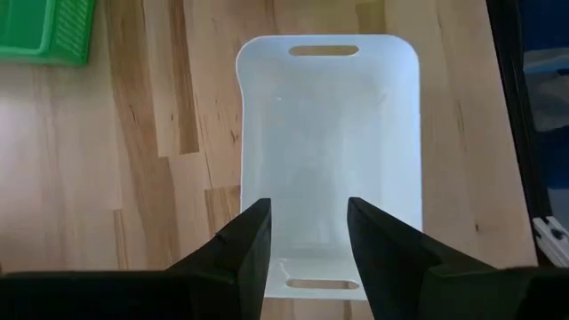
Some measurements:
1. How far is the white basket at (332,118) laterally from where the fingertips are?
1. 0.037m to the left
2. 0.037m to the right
2
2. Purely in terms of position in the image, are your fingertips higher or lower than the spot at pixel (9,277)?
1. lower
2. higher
2
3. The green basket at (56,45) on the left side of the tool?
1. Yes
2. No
1
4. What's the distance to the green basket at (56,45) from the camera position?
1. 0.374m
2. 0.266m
2
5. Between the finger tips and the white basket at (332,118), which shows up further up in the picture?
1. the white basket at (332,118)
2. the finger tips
1
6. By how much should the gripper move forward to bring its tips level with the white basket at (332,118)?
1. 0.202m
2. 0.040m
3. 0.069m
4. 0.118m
1
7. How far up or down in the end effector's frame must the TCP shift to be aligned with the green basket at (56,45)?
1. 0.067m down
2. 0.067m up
2
